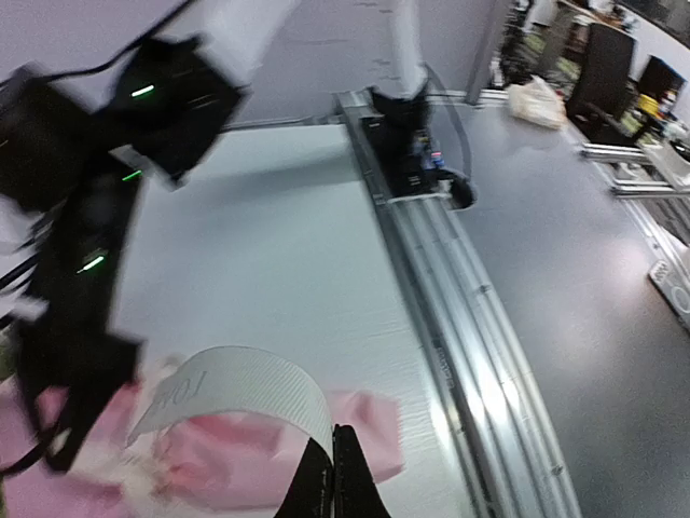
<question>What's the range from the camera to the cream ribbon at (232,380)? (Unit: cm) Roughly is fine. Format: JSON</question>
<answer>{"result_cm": 9}</answer>
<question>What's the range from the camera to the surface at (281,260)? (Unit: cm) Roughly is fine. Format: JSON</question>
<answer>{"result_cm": 46}</answer>
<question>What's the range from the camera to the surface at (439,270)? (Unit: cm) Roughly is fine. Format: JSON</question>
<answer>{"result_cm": 46}</answer>
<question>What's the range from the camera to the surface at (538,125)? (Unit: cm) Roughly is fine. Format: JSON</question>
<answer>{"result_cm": 73}</answer>
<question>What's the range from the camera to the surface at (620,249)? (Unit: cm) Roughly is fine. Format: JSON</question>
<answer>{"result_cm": 52}</answer>
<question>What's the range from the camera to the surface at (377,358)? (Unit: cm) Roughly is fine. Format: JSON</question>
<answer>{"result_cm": 40}</answer>
